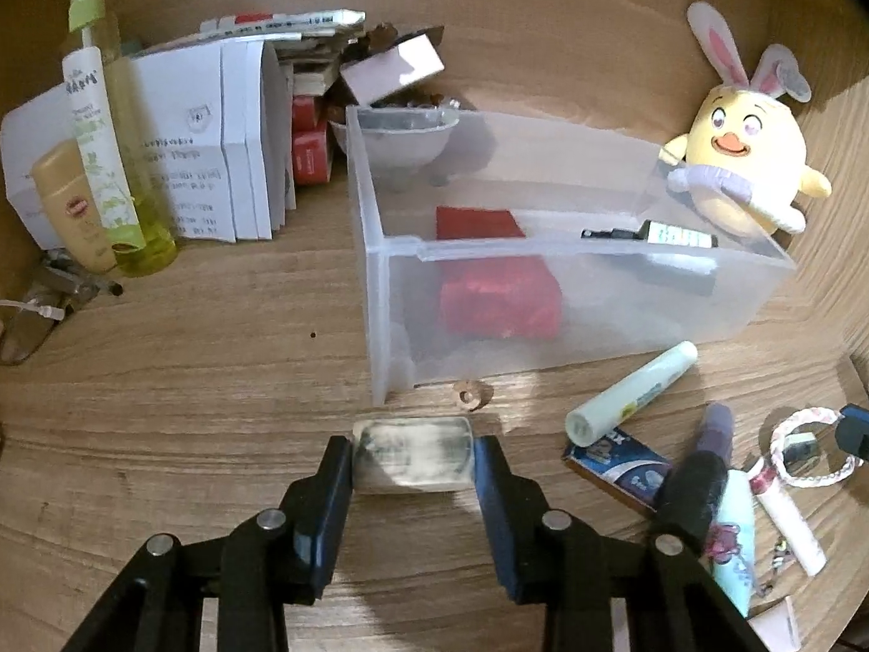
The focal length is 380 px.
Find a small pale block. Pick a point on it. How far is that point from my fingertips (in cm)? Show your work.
Where the fingertips would meet: at (414, 450), depth ≈ 13.1 cm
Small pale block: at (411, 458), depth ≈ 11.9 cm
Ahead = object depth - fingertip depth = 11.9 - 13.1 = -1.2 cm
Right of the fingertips ≈ -0.1 cm
Down from the fingertips ≈ -0.1 cm
Distance = √(ahead² + right² + down²) = √((-1.2)² + (-0.1)² + (-0.1)²) = 1.2 cm
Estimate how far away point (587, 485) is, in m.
0.14
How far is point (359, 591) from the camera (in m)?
0.11
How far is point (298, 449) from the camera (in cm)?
14.3
